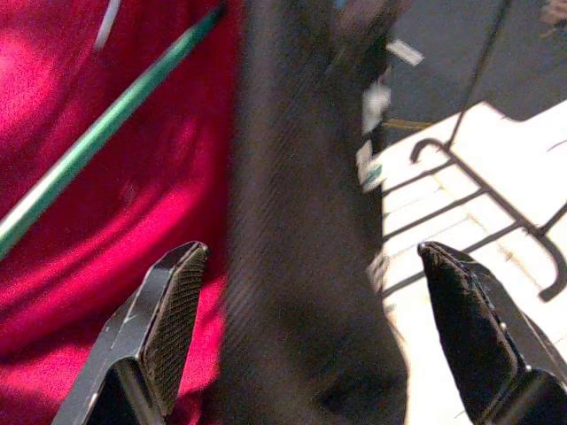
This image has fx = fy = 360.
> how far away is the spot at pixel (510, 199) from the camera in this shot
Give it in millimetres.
~899 millimetres.
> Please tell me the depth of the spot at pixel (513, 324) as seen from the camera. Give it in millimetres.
~70 millimetres.
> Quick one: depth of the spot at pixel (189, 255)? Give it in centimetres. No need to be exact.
~10 centimetres.
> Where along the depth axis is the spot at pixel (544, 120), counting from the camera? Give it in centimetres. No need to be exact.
~100 centimetres.
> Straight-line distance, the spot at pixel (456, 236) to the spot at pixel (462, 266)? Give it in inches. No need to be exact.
~35 inches.
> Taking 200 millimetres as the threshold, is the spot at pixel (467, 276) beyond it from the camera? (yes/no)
No.
